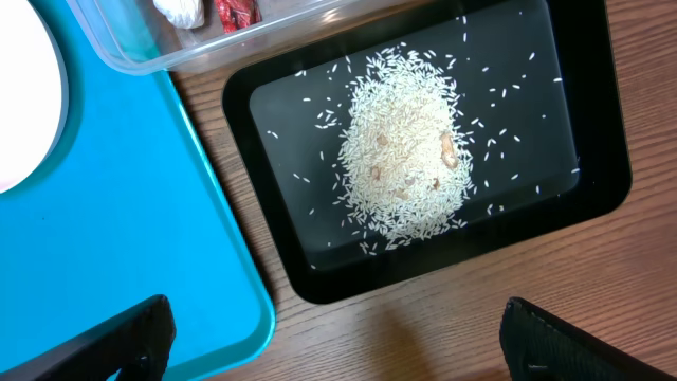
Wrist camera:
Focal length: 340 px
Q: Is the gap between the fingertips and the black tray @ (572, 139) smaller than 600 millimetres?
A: Yep
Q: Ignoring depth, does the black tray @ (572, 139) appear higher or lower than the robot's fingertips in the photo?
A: Higher
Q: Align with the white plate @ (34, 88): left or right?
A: Left
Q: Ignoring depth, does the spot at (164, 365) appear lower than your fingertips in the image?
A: Yep
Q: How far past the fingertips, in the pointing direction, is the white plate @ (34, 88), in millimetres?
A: Approx. 197 millimetres
